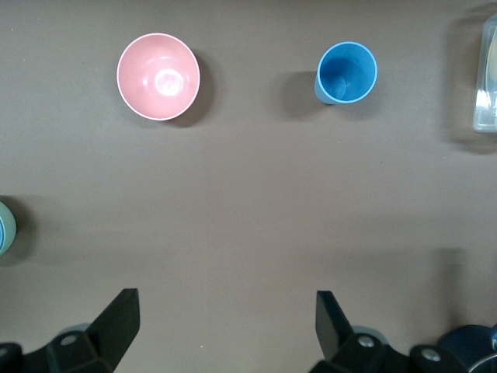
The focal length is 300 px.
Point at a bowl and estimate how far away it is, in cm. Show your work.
Pixel: (158, 66)
Edge pixels: (158, 33), (158, 120)
Size in the image = 120 − 33 = 87 px
Real size ≈ 13.5 cm
Depth = focal length × real size ÷ size in the image = 300 × 13.5 ÷ 87 = 46.6 cm
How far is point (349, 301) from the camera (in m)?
0.571
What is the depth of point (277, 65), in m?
0.520
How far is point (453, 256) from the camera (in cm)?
55.2
